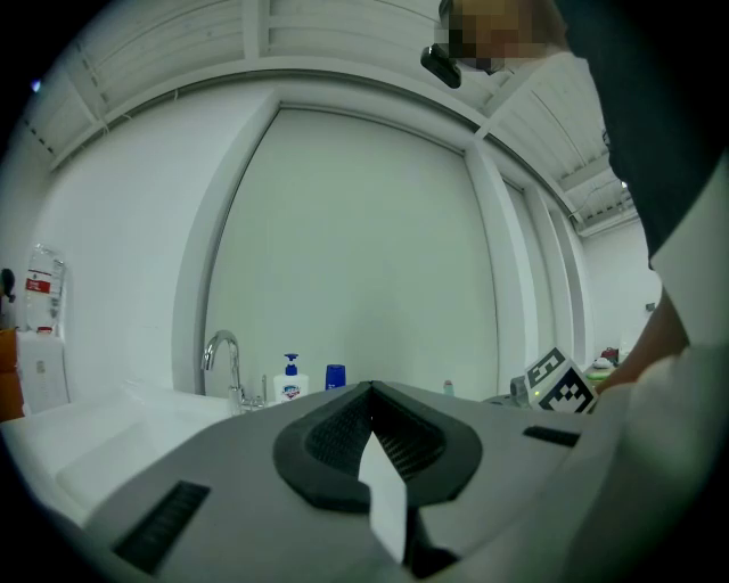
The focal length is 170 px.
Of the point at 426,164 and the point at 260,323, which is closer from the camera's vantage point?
the point at 260,323

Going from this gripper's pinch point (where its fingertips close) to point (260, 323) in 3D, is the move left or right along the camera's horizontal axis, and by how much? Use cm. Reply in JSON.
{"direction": "left", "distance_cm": 39.9}

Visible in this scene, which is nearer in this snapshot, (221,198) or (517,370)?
(221,198)

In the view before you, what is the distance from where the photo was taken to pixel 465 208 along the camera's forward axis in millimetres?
1000

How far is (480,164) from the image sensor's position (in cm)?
100.2

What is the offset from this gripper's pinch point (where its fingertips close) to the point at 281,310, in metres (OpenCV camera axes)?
(-0.322, 0.013, 0.495)

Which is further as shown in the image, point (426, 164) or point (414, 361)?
point (426, 164)

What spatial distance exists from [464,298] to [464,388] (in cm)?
48.5

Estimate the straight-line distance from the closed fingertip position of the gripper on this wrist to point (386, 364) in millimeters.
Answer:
627

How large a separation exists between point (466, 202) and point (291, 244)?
1.159 m

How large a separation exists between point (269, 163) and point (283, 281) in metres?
0.644

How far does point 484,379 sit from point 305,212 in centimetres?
128.7

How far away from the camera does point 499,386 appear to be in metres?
0.818

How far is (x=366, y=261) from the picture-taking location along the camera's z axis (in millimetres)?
733

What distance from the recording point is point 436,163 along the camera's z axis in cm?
102.0

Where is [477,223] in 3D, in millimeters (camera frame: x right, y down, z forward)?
(769, -475, 1013)

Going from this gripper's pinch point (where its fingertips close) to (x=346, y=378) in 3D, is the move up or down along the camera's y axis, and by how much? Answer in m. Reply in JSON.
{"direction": "down", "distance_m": 0.285}

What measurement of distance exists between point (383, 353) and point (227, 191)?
97.5cm

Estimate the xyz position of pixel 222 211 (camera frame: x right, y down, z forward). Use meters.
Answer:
(-0.608, -0.347, 0.565)

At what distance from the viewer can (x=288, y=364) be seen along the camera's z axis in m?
0.406

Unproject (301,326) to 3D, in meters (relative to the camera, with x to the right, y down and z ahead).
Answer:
(-0.242, 0.127, 0.616)

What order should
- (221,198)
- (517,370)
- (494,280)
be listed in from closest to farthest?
(221,198), (517,370), (494,280)

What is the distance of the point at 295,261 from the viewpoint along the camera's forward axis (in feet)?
2.130

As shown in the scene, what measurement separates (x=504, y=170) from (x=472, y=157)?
497 mm

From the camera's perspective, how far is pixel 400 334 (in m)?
0.720

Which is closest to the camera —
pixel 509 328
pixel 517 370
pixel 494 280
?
pixel 517 370

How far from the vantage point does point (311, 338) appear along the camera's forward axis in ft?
2.029
